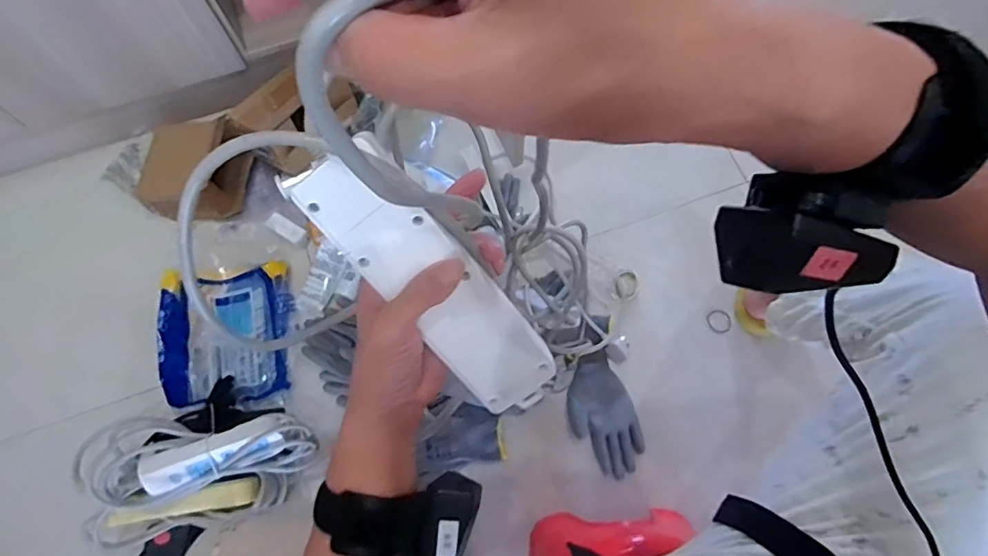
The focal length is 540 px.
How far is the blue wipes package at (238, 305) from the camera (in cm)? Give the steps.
Endpoints: (271, 260), (270, 407)
True size ≈ 24.4 cm
Apparent size = √((271 − 270)² + (407 − 260)²) = 147 px
Depth = focal length × true size / apparent size = 540 × 24.4 / 147 = 89.6 cm
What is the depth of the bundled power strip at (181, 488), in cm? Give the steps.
Endpoints: (77, 486), (317, 438)
True size ≈ 33.3 cm
Apparent size = √((317 − 77)² + (486 − 438)²) = 245 px
Depth = focal length × true size / apparent size = 540 × 33.3 / 245 = 73.4 cm
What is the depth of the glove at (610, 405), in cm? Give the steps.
Endpoints: (577, 360), (633, 472)
True size ≈ 19.9 cm
Apparent size = √((633 − 577)² + (472 − 360)²) = 125 px
Depth = focal length × true size / apparent size = 540 × 19.9 / 125 = 86.0 cm
